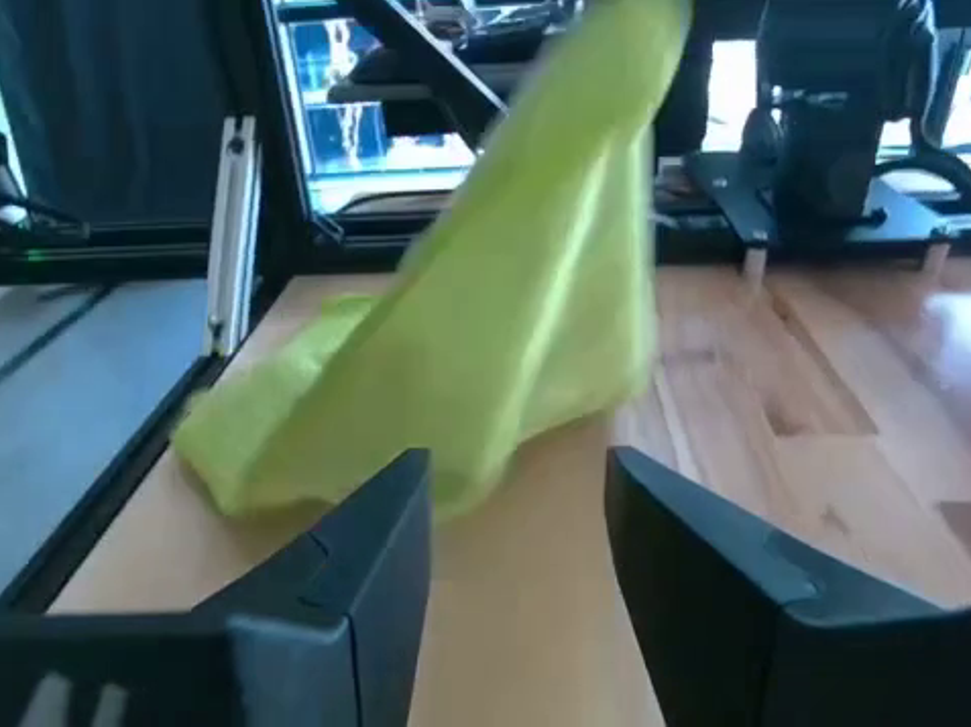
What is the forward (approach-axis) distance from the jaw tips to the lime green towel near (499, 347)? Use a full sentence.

Only counting the approach direction, the lime green towel near (499, 347) is forward of the fingertip plane by 10.3 centimeters.

